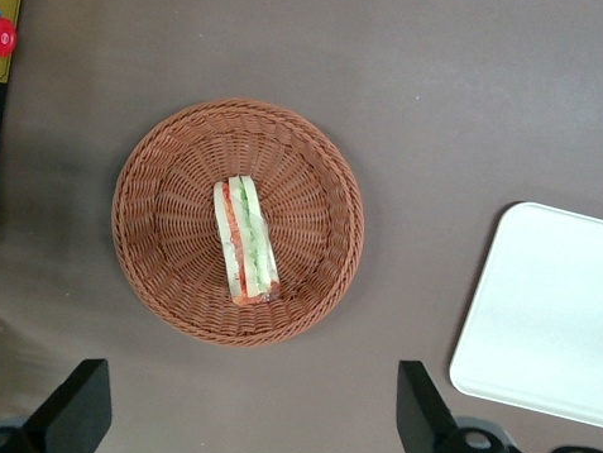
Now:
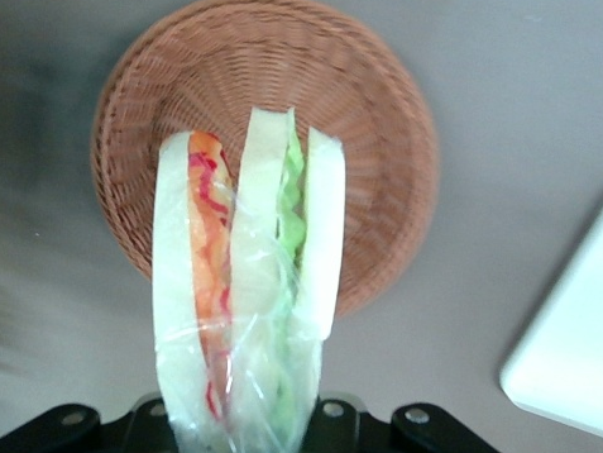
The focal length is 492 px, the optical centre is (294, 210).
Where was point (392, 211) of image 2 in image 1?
[338, 244]
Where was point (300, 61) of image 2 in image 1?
[258, 142]
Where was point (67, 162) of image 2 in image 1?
[91, 234]
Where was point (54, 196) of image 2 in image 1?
[81, 262]
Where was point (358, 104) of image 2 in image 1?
[304, 168]
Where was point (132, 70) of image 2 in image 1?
[140, 160]
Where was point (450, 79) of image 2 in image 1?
[368, 144]
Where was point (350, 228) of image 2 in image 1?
[309, 261]
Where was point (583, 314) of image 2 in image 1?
[501, 312]
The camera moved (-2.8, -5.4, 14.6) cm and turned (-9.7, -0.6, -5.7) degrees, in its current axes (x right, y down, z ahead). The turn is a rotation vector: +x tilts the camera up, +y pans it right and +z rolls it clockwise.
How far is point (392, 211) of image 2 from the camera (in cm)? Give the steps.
Same point in image 1: (338, 244)
Lens distortion: small
With the camera's turn undone = (338, 244) rotated by (9.7, 0.6, 5.7) degrees = (344, 165)
Disparity in x = 344 - 392 = -48 px
Pixels from centre = 344 - 294 = 50 px
Depth = (focal length * move right - pixels from centre * move ahead) / disparity = (492 * (-2.8) - 50 * 14.6) / (-48) = (-1377.6 - 730) / (-48) = -2107.6 / (-48) = 43.9 cm
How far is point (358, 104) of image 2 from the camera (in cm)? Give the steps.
Same point in image 1: (304, 168)
Lens distortion: small
With the camera's turn undone = (304, 168) rotated by (9.7, 0.6, 5.7) degrees = (318, 84)
Disparity in x = 318 - 358 = -40 px
Pixels from centre = 318 - 294 = 24 px
Depth = (focal length * move right - pixels from centre * move ahead) / disparity = (492 * (-2.8) - 24 * 14.6) / (-40) = (-1377.6 - 350.4) / (-40) = -1728 / (-40) = 43.2 cm
